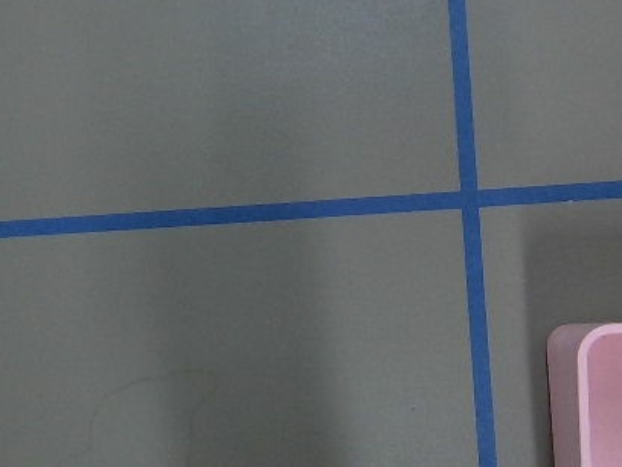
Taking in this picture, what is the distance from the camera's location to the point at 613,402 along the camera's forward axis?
386mm

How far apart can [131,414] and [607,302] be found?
279 millimetres

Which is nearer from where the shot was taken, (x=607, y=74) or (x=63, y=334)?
(x=607, y=74)

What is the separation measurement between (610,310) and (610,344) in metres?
0.019

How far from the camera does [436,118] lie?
40.7 centimetres

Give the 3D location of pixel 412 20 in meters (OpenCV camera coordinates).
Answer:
(0.060, -0.126, 0.411)

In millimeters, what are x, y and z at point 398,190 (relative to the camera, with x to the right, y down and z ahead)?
(51, -25, 407)

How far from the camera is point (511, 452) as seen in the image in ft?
1.291

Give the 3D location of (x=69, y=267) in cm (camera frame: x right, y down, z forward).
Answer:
(-14.3, 2.0, 42.6)

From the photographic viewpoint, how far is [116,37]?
431 mm

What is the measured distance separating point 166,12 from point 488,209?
22.6 centimetres

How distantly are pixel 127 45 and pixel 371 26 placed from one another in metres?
0.148

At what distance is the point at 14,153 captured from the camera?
43.4 cm

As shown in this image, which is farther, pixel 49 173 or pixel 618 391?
pixel 49 173

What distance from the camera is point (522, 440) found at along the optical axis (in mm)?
393

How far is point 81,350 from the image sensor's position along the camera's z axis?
422 mm

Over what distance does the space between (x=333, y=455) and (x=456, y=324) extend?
10.2 centimetres

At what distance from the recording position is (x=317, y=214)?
0.412 metres

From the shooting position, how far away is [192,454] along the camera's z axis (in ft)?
1.346

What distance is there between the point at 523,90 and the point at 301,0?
14.2cm
